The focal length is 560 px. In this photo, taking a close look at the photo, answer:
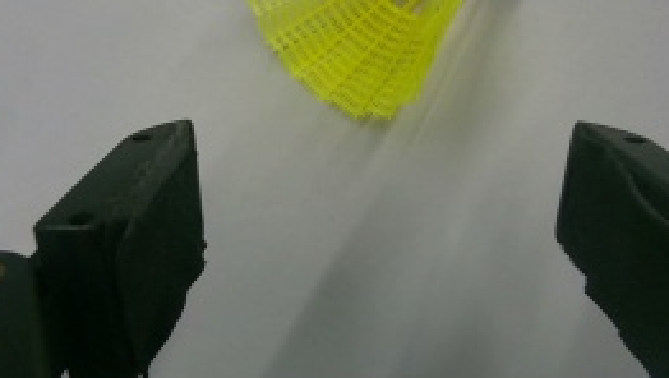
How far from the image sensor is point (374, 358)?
12.4 centimetres

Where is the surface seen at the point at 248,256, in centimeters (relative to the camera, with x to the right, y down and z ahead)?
(-2.1, 1.7, 13.7)

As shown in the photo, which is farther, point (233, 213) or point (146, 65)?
point (146, 65)

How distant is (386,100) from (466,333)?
0.064 m

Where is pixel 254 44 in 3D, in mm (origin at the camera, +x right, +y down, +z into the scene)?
(-24, -43, 165)

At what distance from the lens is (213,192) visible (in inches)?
5.73

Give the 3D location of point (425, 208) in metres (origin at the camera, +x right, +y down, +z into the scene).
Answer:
(0.023, 0.005, 0.138)

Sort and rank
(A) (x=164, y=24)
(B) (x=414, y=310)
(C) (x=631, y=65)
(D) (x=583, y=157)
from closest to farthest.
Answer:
(D) (x=583, y=157) < (B) (x=414, y=310) < (C) (x=631, y=65) < (A) (x=164, y=24)

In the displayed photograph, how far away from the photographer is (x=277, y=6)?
159 mm

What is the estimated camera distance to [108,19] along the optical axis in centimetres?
17.5

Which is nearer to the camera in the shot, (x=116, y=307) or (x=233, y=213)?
(x=116, y=307)

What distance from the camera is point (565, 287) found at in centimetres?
12.7

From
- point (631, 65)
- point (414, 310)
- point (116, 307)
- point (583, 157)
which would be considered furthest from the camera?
point (631, 65)

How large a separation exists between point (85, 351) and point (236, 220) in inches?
2.69

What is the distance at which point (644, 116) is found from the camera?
143 mm

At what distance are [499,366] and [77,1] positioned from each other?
166mm

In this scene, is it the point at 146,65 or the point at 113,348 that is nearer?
the point at 113,348

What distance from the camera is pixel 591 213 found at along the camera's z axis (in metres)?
0.095

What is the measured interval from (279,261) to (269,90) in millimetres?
51

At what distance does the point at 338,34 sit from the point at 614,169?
3.69 inches

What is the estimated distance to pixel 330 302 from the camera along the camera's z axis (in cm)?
13.0

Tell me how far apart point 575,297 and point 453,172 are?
1.63 inches

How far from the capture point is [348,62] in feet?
0.514
